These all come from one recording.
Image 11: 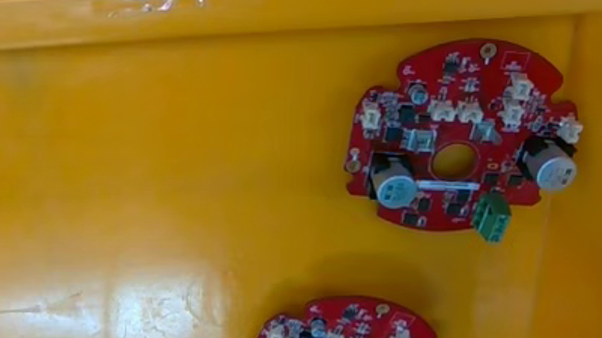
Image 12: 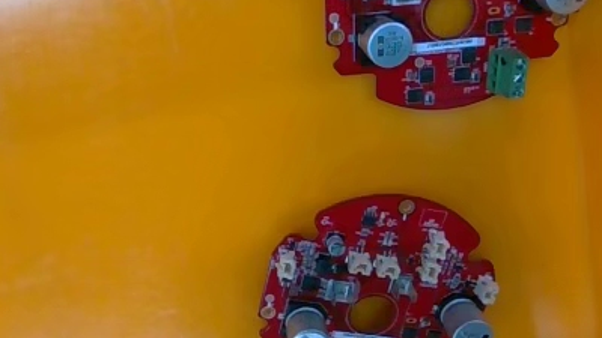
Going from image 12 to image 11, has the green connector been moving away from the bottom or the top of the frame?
the top

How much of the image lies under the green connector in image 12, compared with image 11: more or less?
more

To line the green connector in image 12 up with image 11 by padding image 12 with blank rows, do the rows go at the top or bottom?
top

